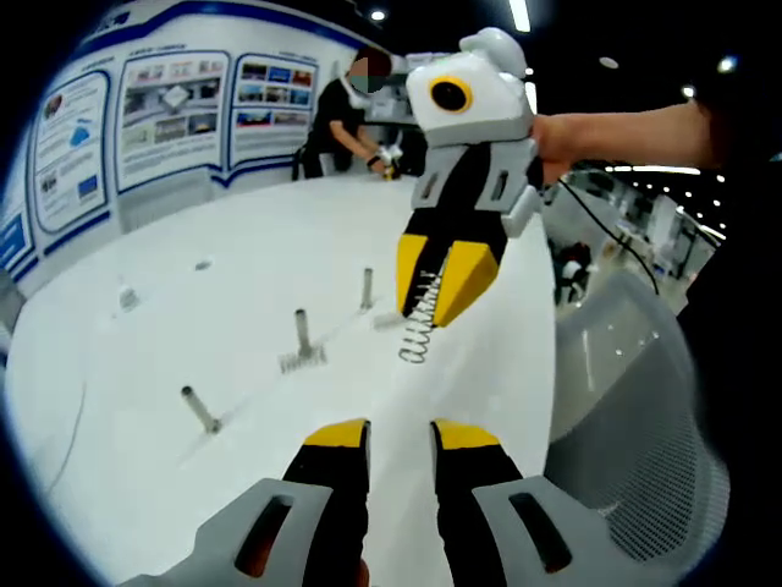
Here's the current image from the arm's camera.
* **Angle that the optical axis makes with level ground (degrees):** 33
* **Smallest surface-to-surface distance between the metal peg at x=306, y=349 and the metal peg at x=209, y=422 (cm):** 11.7
